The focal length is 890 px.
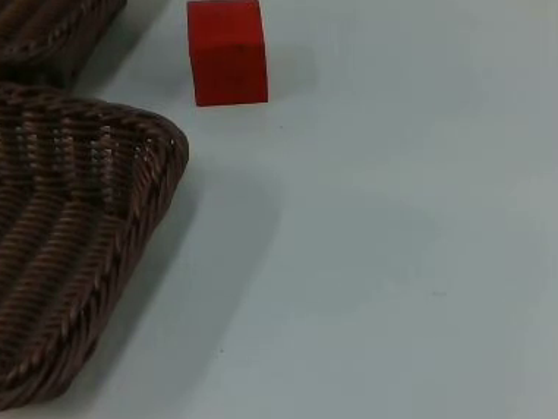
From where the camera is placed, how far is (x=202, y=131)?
1.941ft

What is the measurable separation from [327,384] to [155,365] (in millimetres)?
90

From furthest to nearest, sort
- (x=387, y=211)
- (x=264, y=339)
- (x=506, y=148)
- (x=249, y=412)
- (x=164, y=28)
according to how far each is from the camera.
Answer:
(x=164, y=28) > (x=506, y=148) > (x=387, y=211) > (x=264, y=339) > (x=249, y=412)

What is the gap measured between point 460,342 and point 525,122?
189 millimetres

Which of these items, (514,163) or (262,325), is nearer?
(262,325)

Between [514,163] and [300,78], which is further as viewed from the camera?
[300,78]

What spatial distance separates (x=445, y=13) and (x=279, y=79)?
0.14 meters

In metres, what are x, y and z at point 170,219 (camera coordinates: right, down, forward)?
(-0.064, 0.006, 0.536)

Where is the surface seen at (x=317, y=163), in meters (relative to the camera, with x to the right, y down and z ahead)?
(0.024, -0.029, 0.565)

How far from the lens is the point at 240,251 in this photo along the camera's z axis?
51.5cm

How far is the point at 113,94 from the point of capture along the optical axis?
62.0 centimetres

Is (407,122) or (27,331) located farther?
(407,122)

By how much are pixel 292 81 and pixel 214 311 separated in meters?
0.21

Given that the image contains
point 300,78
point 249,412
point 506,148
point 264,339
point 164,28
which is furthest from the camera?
point 164,28

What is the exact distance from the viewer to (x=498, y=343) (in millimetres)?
461

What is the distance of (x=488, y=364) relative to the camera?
452 millimetres

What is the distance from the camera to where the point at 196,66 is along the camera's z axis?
584mm

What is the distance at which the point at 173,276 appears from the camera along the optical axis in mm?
504

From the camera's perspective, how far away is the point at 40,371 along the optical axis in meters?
0.39

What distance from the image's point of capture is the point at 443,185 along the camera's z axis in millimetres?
547

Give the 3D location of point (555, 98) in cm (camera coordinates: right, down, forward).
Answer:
(18.5, -7.4, 60.1)

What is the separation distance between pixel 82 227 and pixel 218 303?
0.09 m

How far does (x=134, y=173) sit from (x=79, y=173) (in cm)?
3.6
